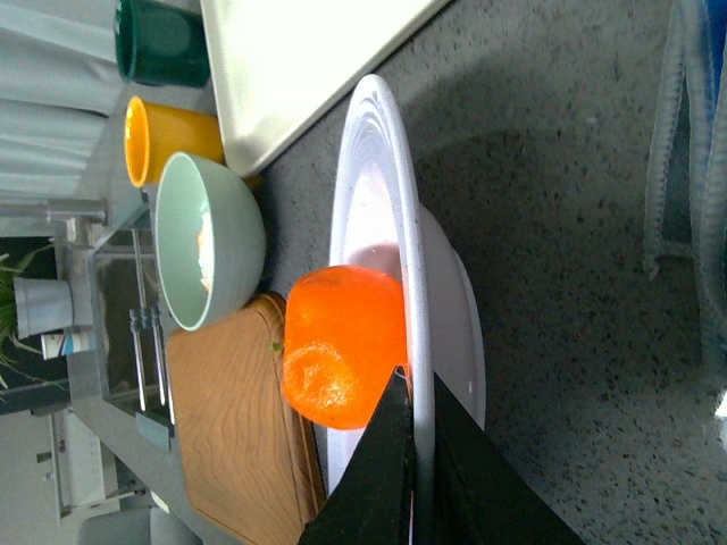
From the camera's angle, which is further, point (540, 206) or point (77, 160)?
point (77, 160)

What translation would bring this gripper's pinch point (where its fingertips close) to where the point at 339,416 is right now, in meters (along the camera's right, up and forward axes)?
(-0.016, -0.024, 0.051)

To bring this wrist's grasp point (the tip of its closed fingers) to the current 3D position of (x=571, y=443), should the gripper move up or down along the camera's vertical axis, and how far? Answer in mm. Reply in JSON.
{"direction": "down", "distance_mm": 40}

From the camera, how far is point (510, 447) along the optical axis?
0.19 m

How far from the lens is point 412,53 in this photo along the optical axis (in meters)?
0.22

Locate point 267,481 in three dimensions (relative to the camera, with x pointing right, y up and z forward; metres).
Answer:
(-0.078, -0.166, 0.365)

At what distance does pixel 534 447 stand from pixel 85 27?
632 mm

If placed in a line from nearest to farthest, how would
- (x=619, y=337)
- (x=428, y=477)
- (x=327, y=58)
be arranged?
(x=428, y=477) → (x=619, y=337) → (x=327, y=58)

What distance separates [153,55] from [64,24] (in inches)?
9.49

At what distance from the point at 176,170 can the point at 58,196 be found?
0.98 meters

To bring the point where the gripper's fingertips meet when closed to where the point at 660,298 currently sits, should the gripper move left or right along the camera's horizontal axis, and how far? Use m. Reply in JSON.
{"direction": "right", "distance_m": 0.087}

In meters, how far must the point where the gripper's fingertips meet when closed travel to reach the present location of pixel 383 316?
0.05

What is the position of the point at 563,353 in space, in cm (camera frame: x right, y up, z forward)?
(7.5, -2.8, 16.9)

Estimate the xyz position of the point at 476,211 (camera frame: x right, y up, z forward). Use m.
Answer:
(0.049, 0.029, 0.196)

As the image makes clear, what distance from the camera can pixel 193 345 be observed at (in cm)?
49.6

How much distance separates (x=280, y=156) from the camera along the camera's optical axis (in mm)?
327

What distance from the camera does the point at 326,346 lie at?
0.15 metres

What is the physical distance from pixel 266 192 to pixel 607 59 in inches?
9.99

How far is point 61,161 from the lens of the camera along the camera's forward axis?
902 millimetres

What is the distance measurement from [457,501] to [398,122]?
72 mm

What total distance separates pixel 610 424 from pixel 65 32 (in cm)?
67.7

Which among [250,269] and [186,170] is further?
[186,170]

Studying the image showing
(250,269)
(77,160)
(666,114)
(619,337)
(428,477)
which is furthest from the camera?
(77,160)

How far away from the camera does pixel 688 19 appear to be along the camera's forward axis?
12.0cm

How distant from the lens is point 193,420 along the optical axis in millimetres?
518

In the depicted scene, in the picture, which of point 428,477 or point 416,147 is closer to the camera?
point 428,477

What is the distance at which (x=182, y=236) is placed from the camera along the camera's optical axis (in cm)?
40.1
